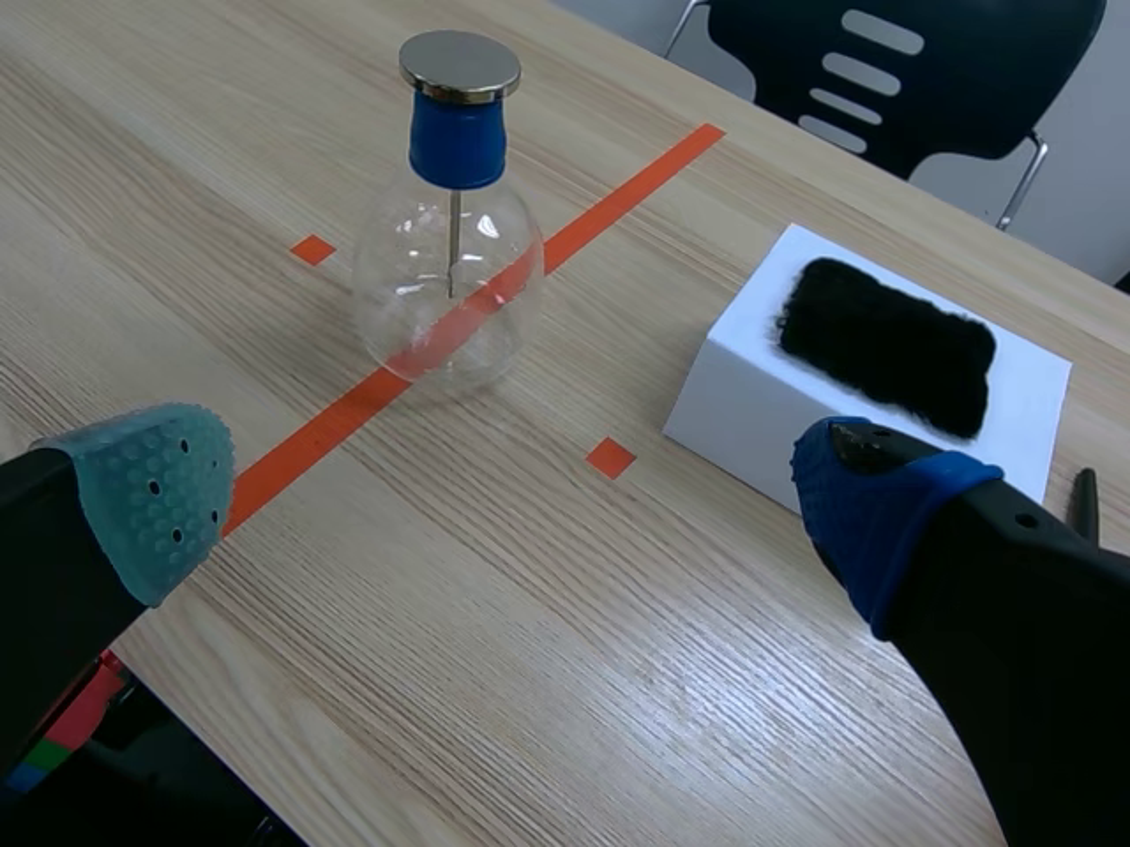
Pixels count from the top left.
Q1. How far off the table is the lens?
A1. 29.1cm

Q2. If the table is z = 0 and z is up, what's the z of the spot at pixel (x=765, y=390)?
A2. 6.8cm

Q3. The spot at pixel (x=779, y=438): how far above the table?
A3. 4.5cm

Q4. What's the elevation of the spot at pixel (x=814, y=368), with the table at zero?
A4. 7.9cm

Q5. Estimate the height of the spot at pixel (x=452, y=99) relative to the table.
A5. 15.0cm

